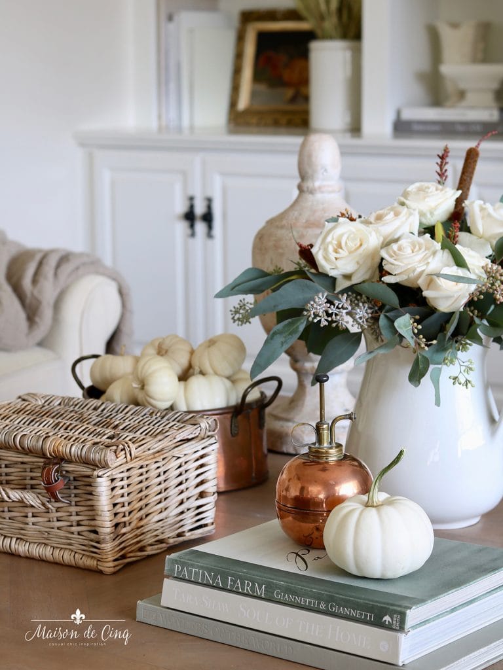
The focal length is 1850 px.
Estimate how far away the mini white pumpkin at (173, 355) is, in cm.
262.7
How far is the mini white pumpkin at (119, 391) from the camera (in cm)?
255.0
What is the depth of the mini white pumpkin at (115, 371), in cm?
263.3
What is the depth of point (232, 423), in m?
2.56
